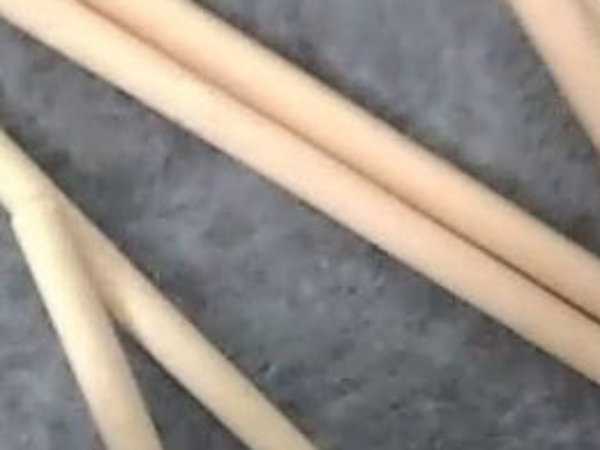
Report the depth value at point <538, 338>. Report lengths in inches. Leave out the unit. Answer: 4.6
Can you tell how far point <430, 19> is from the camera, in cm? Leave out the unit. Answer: 11.5
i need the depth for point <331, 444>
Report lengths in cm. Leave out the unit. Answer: 12.4
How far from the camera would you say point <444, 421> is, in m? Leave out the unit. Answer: 0.125
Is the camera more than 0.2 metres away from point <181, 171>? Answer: no
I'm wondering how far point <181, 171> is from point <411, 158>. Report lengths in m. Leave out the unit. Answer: 0.025
